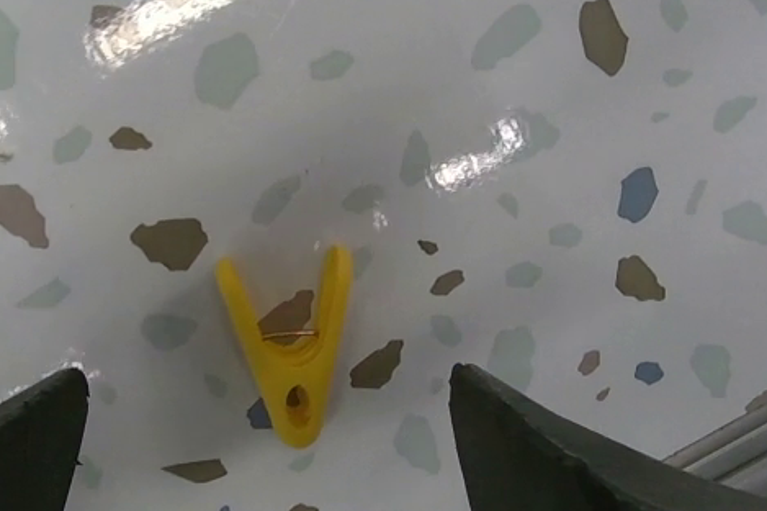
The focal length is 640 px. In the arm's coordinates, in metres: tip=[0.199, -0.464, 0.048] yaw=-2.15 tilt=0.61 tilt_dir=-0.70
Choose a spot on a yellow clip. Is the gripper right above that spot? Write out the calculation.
Yellow clip: at (291, 374)
Going straight down, the gripper lands at: (264, 339)
Gap right in the picture ~ 0.007 m
Gap up in the picture ~ -0.009 m
Picture right, in the arm's axes = (cos(yaw), sin(yaw)) = (cos(-2.15), sin(-2.15)) = (-0.547, -0.837)
Picture up, in the arm's axes = (-sin(yaw), cos(yaw)) = (0.837, -0.547)
Move = gap right * picture right + gap up * picture up = 0.007 * (-0.547, -0.837) + (-0.009) * (0.837, -0.547) = (-0.011, -0.001) m
Target = tip + move = (0.199, -0.464) + (-0.011, -0.001) = (0.188, -0.465) m
Length of the move = sqrt((-0.011)**2 + (-0.001)**2) = 0.011 m
Lined up (within 0.02 m)? 0.011 < 0.02, so yes
